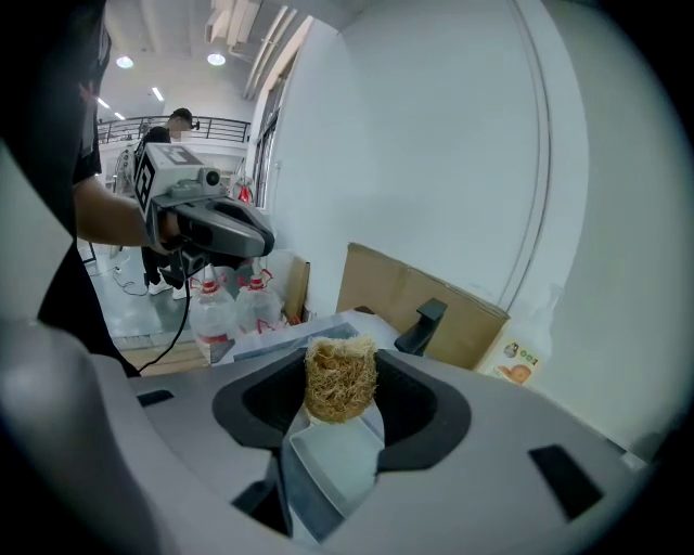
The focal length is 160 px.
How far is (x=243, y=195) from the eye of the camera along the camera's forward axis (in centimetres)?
363.3

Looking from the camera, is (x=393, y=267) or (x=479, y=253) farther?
(x=393, y=267)

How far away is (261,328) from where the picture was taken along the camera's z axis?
81.4 centimetres

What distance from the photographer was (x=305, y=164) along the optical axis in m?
1.01

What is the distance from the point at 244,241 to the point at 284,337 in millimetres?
324

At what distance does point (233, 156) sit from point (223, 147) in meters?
0.48

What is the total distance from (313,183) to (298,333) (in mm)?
889

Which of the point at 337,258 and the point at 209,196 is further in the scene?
the point at 337,258

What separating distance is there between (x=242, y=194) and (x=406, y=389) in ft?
16.29

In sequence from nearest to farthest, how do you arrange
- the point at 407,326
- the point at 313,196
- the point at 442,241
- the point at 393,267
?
1. the point at 442,241
2. the point at 407,326
3. the point at 393,267
4. the point at 313,196

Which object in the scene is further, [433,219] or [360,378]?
[433,219]

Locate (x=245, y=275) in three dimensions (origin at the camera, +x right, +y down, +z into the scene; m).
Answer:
(-0.598, 0.017, 0.877)

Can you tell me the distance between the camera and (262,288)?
2.707 feet

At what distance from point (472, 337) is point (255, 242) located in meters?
0.48

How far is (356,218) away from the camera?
670 mm

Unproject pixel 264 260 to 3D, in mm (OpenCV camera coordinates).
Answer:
(-595, -90, 1102)

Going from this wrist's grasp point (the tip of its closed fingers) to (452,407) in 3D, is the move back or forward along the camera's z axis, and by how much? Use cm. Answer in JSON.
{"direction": "back", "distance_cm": 6.3}

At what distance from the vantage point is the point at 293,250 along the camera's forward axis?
3.947 ft

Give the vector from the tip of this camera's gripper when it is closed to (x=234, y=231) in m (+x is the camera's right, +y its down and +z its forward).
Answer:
(-0.091, -0.090, 0.018)

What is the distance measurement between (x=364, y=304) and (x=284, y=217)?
112.0 cm

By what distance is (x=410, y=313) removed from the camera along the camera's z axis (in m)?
0.47

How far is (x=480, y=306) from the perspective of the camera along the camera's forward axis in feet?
1.06

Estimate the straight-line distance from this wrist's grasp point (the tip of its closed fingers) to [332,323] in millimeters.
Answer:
383

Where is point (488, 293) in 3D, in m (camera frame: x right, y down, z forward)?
(0.356, 0.051, 0.332)

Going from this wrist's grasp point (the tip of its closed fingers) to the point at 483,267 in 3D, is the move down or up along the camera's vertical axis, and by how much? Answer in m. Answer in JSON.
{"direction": "up", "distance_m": 0.068}

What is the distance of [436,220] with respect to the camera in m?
0.42

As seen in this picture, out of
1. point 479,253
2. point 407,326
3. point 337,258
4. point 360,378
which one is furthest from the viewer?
point 337,258
